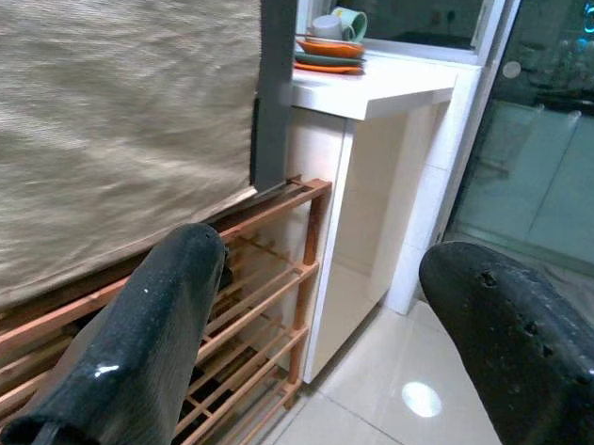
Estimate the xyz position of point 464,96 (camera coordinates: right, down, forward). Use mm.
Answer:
(428, -323, 956)

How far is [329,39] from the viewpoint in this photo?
2.995 ft

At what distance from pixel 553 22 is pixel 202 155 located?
108.1cm

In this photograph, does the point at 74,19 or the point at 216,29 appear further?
the point at 216,29

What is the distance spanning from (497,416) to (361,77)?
3.200ft

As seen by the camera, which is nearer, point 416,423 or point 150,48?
point 150,48

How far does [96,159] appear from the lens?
1.065ft

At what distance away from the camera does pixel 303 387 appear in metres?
0.957

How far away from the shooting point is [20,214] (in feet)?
0.971

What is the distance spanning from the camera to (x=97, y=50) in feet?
0.973

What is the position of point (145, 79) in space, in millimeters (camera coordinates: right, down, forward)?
(-137, -129, 336)

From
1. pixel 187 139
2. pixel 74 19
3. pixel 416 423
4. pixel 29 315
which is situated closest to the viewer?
pixel 74 19

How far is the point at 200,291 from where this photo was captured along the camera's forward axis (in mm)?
81

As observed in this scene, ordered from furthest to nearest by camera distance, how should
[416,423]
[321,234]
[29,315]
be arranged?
[416,423] > [321,234] > [29,315]

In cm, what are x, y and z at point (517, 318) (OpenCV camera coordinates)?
(3.9, 1.7, 6.6)

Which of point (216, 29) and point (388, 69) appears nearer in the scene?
point (216, 29)

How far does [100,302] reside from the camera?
0.359 m

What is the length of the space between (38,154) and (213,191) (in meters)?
0.193

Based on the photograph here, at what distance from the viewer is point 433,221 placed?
3.482ft

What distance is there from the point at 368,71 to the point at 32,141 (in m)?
0.926

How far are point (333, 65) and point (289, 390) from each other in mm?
789

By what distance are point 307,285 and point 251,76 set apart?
447 millimetres

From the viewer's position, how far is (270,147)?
0.537 metres
